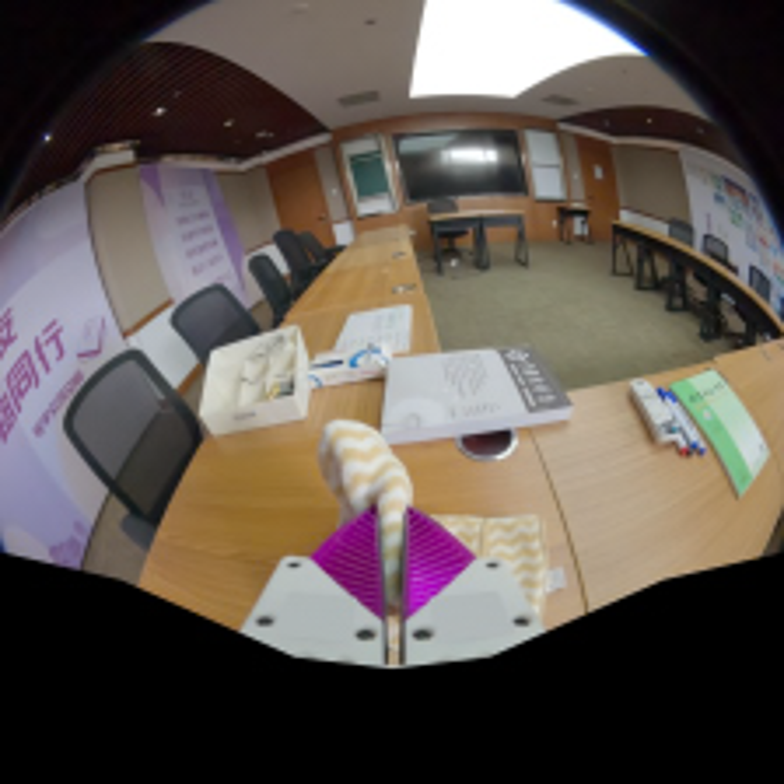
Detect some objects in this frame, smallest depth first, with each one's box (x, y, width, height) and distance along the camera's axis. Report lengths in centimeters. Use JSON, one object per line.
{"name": "white thick book", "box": [382, 346, 192, 98], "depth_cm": 47.6}
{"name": "white box", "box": [200, 326, 112, 108], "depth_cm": 51.0}
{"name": "white box", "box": [308, 343, 84, 45], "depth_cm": 59.5}
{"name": "white thick book", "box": [332, 304, 81, 50], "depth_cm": 78.7}
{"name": "black mesh chair", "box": [172, 284, 90, 80], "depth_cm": 123.9}
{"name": "black mesh chair", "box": [248, 252, 46, 77], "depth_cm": 170.4}
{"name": "black mesh chair", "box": [273, 231, 53, 67], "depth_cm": 237.6}
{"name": "purple banner", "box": [140, 164, 108, 140], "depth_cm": 287.5}
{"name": "black mesh chair", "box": [298, 231, 48, 35], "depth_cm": 304.4}
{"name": "black mesh chair", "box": [427, 200, 42, 59], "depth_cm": 421.1}
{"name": "large black display screen", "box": [396, 130, 132, 73], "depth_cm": 425.0}

